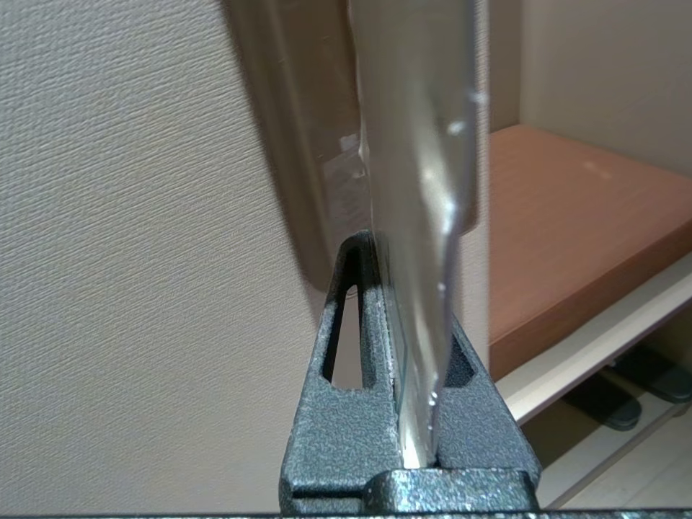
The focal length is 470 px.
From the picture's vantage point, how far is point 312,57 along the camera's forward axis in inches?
5.19

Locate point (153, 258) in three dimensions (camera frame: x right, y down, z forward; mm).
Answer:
(-61, 0, 148)

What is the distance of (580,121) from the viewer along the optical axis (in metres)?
0.899

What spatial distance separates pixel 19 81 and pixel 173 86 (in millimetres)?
36

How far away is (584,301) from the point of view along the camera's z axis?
0.625 meters

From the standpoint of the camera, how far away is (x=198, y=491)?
0.206 m

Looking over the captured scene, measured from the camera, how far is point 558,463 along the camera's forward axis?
85.6 centimetres

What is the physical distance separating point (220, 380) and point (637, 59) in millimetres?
860

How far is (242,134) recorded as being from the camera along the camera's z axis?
146mm

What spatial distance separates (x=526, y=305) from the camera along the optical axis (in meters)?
0.586

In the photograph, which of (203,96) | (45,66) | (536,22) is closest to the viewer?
(45,66)

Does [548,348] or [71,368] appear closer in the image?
[71,368]

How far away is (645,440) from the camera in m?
0.903

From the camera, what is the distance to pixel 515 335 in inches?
22.37

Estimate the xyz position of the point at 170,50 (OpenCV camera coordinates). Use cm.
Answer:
(-4.7, -5.6, 12.5)

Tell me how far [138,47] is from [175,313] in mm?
85

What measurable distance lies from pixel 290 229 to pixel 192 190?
38mm

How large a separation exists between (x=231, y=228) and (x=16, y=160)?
63mm

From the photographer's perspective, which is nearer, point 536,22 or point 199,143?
point 199,143

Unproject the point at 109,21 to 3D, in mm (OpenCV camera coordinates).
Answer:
(-59, -59, 115)

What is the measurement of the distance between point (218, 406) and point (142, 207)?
92 mm

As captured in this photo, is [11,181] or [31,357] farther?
[31,357]

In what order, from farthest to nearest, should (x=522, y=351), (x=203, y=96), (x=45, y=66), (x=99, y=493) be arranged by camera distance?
(x=522, y=351)
(x=99, y=493)
(x=203, y=96)
(x=45, y=66)
